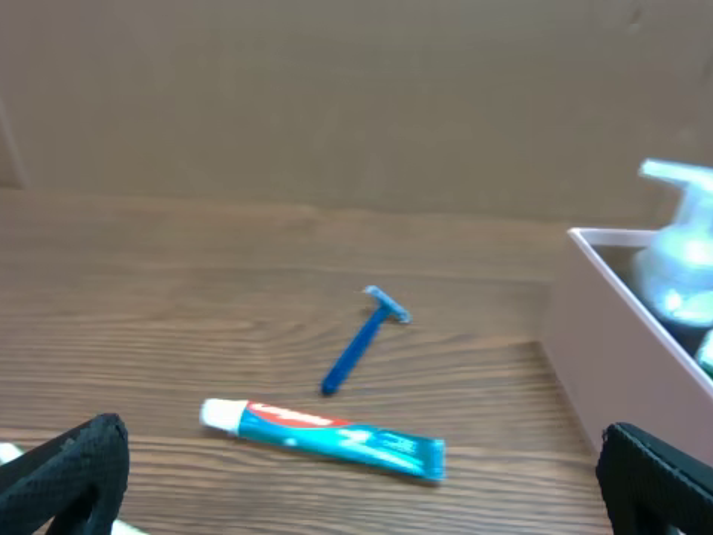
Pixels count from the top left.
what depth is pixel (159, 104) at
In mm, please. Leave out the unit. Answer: 559
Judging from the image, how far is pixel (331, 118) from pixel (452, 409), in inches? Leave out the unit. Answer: 14.5
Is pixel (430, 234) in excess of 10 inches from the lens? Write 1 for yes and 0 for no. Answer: 1
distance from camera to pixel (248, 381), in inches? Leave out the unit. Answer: 13.4
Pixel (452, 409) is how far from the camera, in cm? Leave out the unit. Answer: 32.5
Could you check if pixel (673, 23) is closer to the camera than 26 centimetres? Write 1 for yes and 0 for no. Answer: 0
